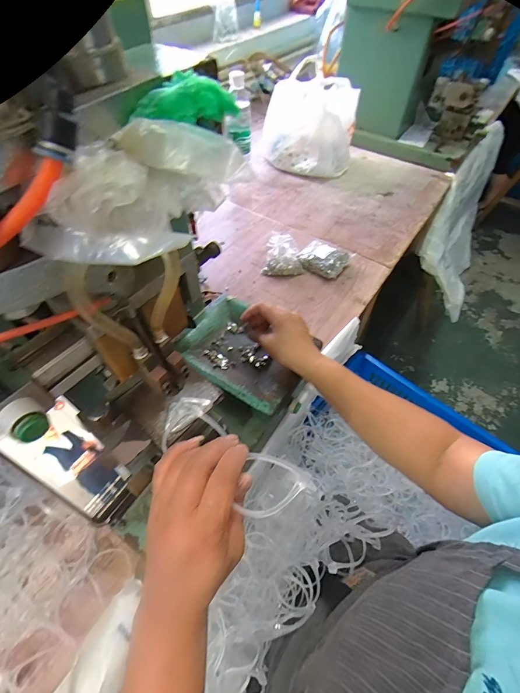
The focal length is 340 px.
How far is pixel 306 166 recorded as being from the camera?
35.62 inches

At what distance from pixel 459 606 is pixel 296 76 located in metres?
0.953

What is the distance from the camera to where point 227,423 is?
0.451 metres

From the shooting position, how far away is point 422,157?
1.005 meters

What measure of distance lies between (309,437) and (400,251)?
1.549ft

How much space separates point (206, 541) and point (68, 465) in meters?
0.207

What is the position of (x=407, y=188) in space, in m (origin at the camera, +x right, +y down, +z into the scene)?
(0.391, -0.419, 0.891)

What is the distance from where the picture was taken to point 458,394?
4.649 ft

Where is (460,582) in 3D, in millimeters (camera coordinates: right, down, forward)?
(138, 162, 232)

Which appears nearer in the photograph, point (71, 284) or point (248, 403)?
point (71, 284)

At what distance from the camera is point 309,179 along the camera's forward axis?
918mm

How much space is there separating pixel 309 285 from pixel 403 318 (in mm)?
972

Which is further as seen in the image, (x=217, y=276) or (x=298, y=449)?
(x=298, y=449)

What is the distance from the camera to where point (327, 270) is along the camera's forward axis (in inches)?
26.53

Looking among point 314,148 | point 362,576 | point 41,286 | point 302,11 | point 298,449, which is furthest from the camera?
point 302,11

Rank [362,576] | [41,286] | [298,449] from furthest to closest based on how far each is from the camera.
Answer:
[298,449], [362,576], [41,286]

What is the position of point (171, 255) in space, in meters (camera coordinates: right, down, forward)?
(-0.050, -0.051, 0.189)

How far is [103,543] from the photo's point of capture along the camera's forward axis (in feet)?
1.352

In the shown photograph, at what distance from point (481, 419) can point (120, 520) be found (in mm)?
1454

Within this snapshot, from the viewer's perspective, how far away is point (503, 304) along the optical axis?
1.789m

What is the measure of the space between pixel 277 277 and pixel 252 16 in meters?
1.093

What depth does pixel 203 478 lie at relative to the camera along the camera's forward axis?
246 millimetres

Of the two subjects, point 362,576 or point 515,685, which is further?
point 362,576
